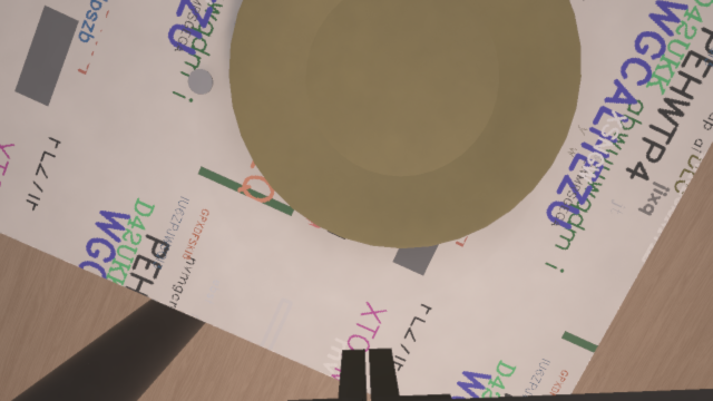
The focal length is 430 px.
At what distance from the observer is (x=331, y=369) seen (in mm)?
381

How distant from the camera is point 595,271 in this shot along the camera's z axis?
368mm

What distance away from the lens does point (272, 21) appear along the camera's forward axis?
0.331 m

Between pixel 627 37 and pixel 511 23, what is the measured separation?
0.317 ft

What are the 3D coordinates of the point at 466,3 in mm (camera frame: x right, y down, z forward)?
(86, -155, 338)

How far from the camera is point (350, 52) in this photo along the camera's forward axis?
343mm

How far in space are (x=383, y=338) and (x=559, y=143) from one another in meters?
0.217

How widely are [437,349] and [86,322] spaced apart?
99.7cm

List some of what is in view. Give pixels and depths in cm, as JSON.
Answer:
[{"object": "plate", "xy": [404, 109], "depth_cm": 34.8}, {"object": "coin", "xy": [201, 81], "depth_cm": 34.9}]

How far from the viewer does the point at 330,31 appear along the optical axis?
0.341 meters

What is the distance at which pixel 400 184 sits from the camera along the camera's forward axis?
0.354 m

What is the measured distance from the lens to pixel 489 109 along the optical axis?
348 mm

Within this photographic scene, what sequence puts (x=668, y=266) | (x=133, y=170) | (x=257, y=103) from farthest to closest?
1. (x=668, y=266)
2. (x=133, y=170)
3. (x=257, y=103)

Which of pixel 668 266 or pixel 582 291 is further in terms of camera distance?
pixel 668 266

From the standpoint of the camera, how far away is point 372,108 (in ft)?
1.143

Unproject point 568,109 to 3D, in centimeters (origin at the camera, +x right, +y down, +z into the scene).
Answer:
(16.4, -7.0, 33.1)

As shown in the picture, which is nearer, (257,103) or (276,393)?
(257,103)

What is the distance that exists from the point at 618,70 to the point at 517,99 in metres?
0.087
